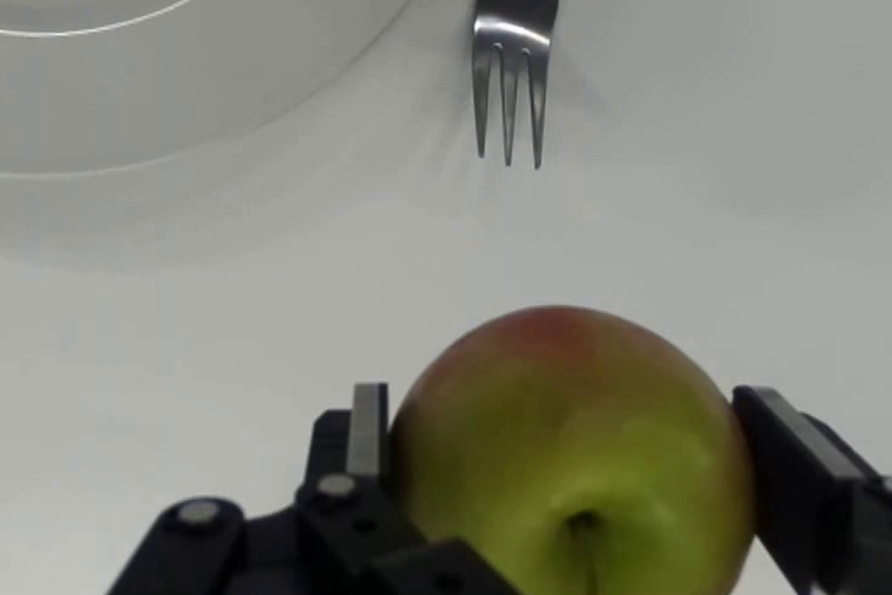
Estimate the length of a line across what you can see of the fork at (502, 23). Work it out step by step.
Real span: about 2.5 cm
Endpoints: (472, 20), (554, 30)
Apparent span = sqrt((554 - 472)^2 + (30 - 20)^2) = 83 px
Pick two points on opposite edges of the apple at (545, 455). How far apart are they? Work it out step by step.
Real span: about 6.1 cm
Endpoints: (397, 437), (749, 482)
Apparent span = sqrt((749 - 397)^2 + (482 - 437)^2) = 355 px
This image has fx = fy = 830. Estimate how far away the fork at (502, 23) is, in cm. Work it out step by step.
Distance from the camera = focal length * real span / apparent span = 830 * 2.5 / 83 = 25.0 cm
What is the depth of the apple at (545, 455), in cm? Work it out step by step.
Distance from the camera = focal length * real span / apparent span = 830 * 6.1 / 355 = 14.3 cm
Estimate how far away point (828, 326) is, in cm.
29.8
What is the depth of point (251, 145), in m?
0.252
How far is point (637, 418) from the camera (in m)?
0.138
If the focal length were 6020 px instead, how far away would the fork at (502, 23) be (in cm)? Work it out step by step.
Distance from the camera = focal length * real span / apparent span = 6020 * 2.5 / 83 = 181.3 cm
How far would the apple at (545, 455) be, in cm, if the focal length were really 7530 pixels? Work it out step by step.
Distance from the camera = focal length * real span / apparent span = 7530 * 6.1 / 355 = 129.4 cm
